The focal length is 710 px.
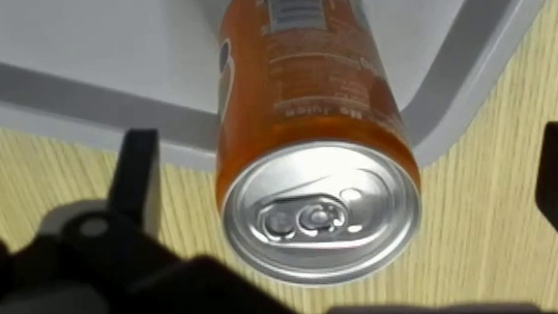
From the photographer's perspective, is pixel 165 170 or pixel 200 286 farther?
pixel 165 170

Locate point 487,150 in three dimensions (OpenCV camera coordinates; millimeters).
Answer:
(92, -4, 325)

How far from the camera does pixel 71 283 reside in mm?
106

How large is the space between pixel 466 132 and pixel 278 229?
0.483 ft

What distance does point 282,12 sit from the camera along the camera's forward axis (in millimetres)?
233

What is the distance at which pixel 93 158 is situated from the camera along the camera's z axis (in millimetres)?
317

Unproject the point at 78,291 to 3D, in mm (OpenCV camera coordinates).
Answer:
(-30, 20, 105)

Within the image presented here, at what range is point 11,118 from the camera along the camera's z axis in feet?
0.916

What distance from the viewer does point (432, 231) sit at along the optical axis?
0.357 m

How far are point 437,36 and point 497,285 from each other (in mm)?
159

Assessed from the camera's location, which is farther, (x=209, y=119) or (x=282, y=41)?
(x=209, y=119)

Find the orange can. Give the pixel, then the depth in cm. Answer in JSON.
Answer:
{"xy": [304, 72], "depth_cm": 20.5}

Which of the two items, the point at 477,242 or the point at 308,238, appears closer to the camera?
the point at 308,238

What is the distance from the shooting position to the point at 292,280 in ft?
0.693

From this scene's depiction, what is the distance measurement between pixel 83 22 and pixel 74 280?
0.182m

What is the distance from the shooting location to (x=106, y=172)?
323 mm

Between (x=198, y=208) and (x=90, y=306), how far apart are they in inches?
9.19

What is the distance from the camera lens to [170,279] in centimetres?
9.6
